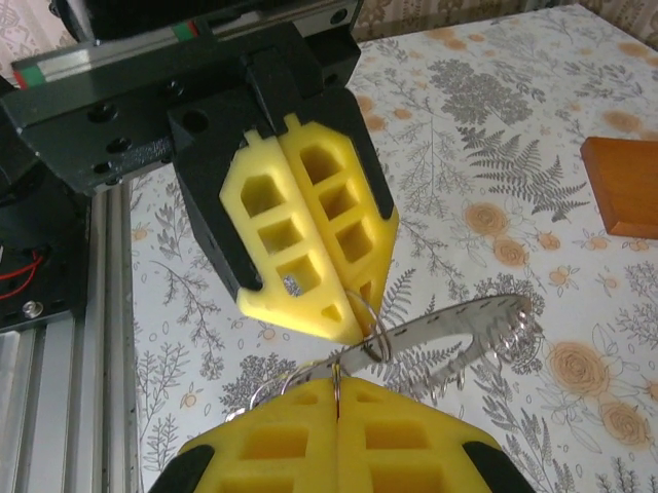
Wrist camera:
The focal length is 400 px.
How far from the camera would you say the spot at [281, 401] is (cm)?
The depth is 7.9 cm.
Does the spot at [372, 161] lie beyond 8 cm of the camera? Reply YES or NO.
YES
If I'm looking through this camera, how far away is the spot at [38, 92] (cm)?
The camera is 8.4 cm from the spot at [38, 92].
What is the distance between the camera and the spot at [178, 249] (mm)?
That's 363 mm.
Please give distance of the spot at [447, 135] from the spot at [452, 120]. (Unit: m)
About 0.029 m apart.
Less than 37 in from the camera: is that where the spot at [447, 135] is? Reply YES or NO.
YES
